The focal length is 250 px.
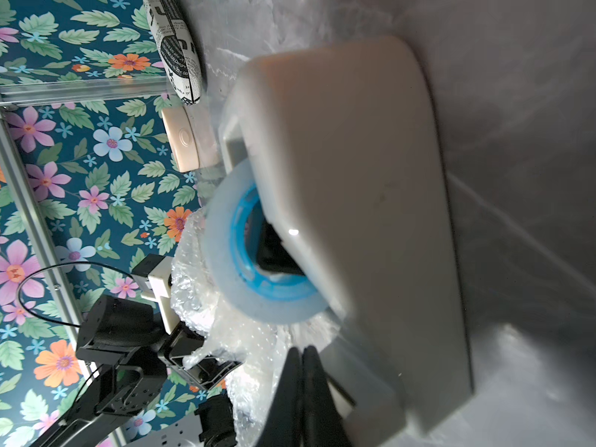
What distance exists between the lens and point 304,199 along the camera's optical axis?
0.057 metres

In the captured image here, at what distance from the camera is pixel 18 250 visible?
24.26 inches

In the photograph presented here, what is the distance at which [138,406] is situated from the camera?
0.342m

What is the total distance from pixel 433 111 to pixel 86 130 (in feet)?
2.917

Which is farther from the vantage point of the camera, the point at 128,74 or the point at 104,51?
the point at 128,74

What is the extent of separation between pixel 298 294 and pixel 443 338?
0.146 feet

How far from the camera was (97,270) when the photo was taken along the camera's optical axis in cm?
70.8

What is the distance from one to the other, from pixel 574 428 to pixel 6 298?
97.0 cm

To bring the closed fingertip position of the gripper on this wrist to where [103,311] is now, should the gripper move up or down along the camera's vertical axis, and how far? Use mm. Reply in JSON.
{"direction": "down", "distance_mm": 50}

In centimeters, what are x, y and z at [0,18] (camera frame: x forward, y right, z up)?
(38.9, -48.0, 30.6)

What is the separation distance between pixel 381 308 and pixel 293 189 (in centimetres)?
3.7

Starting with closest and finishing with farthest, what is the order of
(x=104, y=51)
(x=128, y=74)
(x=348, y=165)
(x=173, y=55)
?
(x=348, y=165), (x=173, y=55), (x=104, y=51), (x=128, y=74)

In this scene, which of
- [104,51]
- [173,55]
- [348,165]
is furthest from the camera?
[104,51]

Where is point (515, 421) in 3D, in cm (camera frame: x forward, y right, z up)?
(7.5, 6.4, -5.4)

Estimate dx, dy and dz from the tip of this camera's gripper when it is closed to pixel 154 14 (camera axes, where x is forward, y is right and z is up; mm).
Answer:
(164, -154, 258)

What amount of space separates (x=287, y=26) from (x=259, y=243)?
0.105 m

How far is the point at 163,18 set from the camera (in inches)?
10.13

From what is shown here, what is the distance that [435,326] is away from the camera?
0.074m

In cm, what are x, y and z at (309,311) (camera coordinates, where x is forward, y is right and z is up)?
(7.7, 0.4, -2.5)

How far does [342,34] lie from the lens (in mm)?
91

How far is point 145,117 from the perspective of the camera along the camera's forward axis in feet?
2.403

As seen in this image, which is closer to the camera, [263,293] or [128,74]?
[263,293]

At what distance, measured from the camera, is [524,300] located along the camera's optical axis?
0.064 meters

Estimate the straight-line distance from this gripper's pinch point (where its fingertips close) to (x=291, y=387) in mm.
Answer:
22

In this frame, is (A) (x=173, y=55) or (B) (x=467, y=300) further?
(A) (x=173, y=55)

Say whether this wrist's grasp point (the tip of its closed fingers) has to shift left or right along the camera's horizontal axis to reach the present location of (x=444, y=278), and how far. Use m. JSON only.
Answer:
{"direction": "right", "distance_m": 0.043}

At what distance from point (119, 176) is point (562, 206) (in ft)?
2.904
